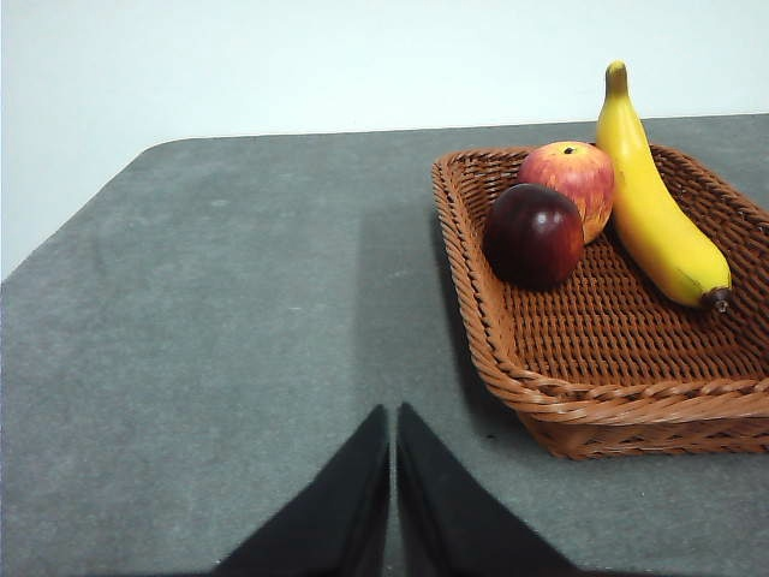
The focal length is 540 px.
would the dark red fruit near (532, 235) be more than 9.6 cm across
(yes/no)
No
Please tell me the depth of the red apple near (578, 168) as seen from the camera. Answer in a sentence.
From the lens, the red apple near (578, 168) is about 36.5 cm away.
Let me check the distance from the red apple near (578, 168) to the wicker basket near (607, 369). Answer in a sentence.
The vector from the red apple near (578, 168) to the wicker basket near (607, 369) has a length of 14.3 cm.
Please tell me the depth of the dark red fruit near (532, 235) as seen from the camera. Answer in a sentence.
The distance between the lens and the dark red fruit near (532, 235) is 33.0 cm.
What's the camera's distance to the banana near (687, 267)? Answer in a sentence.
The banana near (687, 267) has a depth from the camera of 31.2 cm.
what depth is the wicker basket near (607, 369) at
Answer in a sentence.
From the viewpoint of this photo, the wicker basket near (607, 369) is 29.4 cm away.
